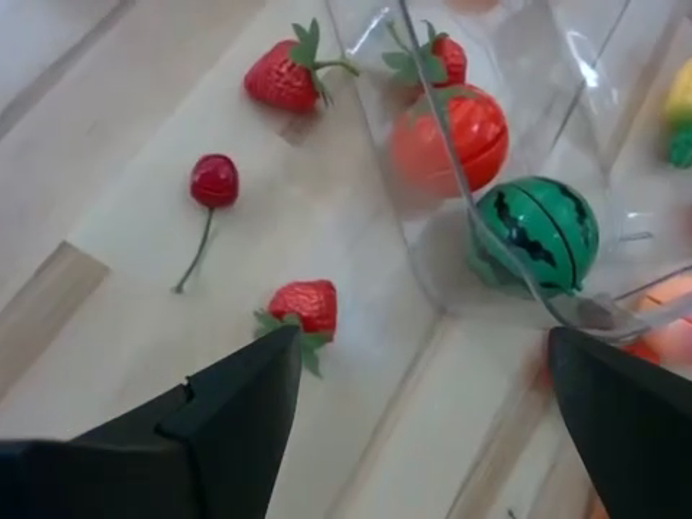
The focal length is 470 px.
What's the range from the camera to point (247, 182)? Round it. Answer: 23 centimeters.
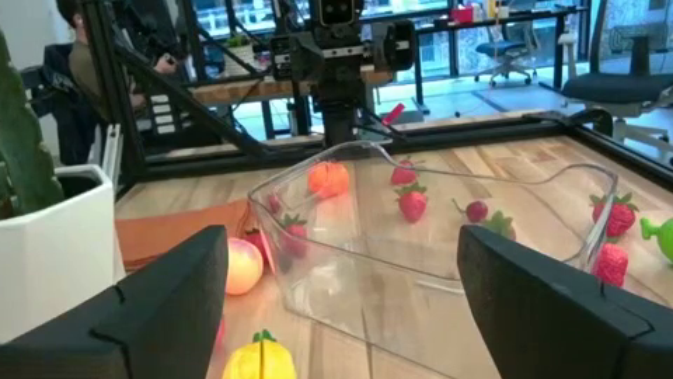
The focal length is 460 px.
What's the range from the camera to point (652, 6)? Round it. Answer: 243 centimeters.
